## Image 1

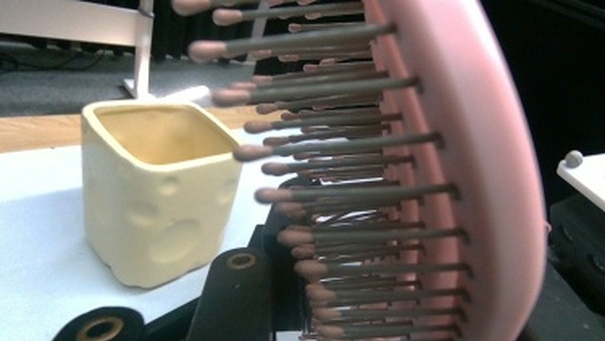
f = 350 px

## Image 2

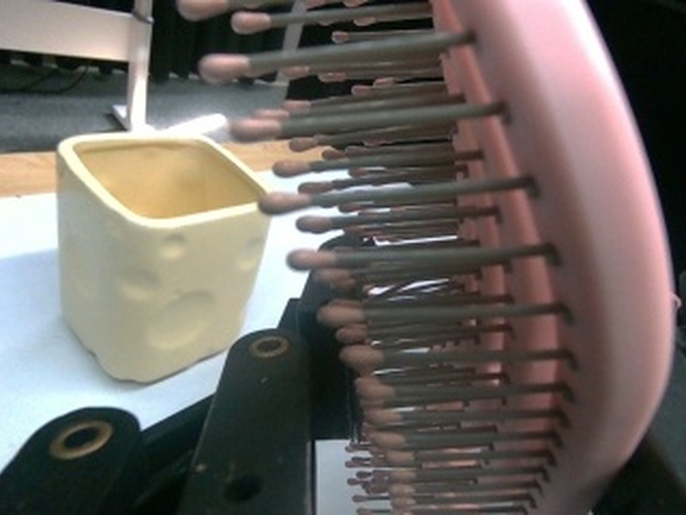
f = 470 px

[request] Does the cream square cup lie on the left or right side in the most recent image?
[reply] Left
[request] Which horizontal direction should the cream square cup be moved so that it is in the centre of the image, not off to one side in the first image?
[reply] Right
